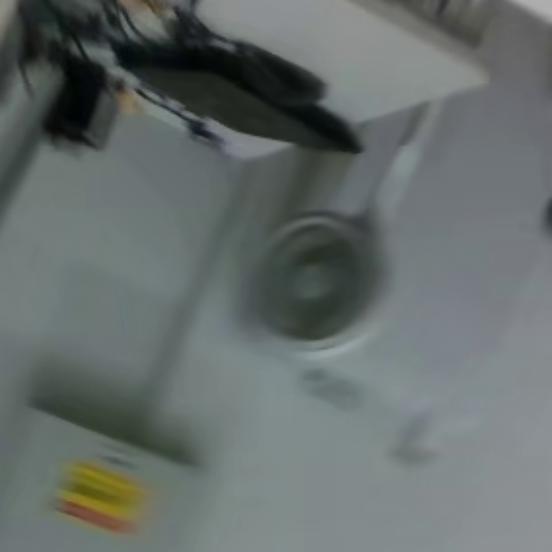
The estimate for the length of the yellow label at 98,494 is 0.31m.
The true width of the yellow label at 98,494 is 0.21m.
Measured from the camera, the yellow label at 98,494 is 4.29m away.
